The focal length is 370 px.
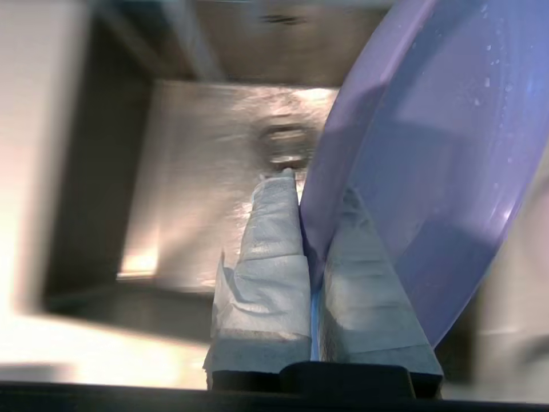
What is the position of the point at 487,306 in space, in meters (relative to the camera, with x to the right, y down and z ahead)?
(0.216, 0.102, 0.370)

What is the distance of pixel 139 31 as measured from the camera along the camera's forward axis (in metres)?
0.522

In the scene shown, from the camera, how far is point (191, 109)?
680 millimetres

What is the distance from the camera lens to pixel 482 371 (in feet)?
1.179

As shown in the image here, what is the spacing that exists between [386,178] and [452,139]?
0.049m

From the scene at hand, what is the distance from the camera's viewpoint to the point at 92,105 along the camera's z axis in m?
0.507

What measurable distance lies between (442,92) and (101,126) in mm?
487

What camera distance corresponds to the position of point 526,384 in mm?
344

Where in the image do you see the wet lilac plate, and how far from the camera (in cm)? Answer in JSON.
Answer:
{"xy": [447, 143], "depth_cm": 19.4}

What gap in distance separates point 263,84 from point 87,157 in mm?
320

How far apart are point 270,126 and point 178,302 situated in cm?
33.8

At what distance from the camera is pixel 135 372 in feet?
1.302

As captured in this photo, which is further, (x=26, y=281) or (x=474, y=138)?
(x=26, y=281)

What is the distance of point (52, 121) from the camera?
45.7 centimetres

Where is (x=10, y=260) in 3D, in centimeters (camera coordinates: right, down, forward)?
(-32.0, 6.5, 43.7)

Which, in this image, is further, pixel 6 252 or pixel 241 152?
pixel 241 152

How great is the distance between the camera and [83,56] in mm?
478

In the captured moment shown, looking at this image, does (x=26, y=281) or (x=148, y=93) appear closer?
(x=26, y=281)
